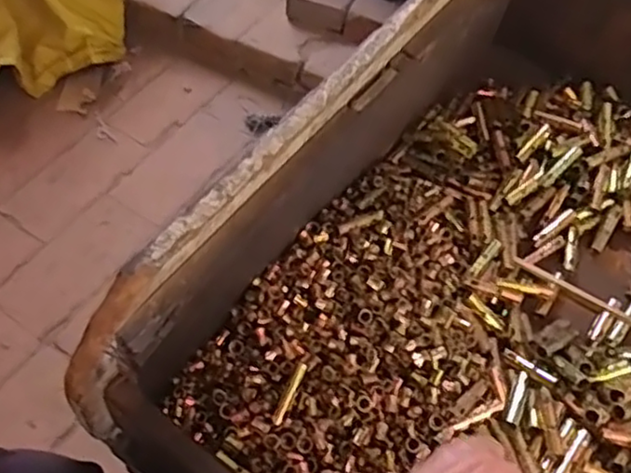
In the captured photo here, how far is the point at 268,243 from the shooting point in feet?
1.38

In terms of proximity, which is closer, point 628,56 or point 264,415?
point 264,415

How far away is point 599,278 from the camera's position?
52.4cm

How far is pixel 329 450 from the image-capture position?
1.306ft

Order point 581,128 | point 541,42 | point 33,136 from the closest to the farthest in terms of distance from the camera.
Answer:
1. point 581,128
2. point 541,42
3. point 33,136

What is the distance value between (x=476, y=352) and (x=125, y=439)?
0.24m

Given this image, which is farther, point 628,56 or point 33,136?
point 33,136

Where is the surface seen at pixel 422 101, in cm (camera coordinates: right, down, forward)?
(8.4, -10.8, 55.0)

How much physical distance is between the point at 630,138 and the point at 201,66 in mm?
799

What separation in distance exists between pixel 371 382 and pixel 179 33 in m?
0.91

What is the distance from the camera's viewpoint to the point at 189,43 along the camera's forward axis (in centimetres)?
117.5

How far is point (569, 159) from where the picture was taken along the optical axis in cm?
53.9

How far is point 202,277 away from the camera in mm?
358

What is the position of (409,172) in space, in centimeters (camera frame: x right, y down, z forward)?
(7.1, -5.0, 53.8)

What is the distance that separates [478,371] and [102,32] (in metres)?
0.93

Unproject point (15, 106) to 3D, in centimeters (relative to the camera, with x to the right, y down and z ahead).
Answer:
(-50.9, -22.1, 109.5)

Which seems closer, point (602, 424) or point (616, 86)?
point (602, 424)

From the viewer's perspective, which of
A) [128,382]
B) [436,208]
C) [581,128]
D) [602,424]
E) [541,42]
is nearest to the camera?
[128,382]

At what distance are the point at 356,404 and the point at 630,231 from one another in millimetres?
260

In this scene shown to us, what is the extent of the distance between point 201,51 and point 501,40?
2.230 feet

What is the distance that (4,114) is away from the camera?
3.529ft

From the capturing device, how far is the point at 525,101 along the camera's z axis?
0.58 m

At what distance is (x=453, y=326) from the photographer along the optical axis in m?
0.47
